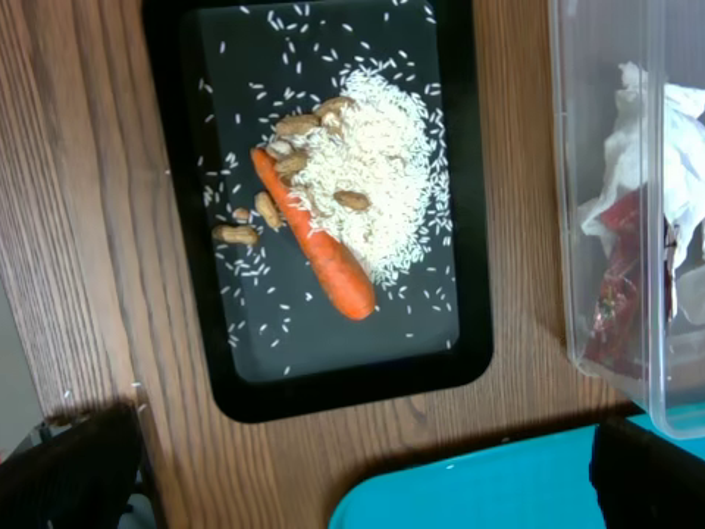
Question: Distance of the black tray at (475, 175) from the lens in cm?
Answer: 33

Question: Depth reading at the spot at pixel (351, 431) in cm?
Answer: 36

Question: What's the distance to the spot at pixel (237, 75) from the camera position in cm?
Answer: 30

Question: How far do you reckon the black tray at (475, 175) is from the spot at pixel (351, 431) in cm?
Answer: 21

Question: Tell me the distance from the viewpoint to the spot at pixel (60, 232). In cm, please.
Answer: 30

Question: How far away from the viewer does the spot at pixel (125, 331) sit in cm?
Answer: 32

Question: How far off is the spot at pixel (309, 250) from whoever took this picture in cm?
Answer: 31

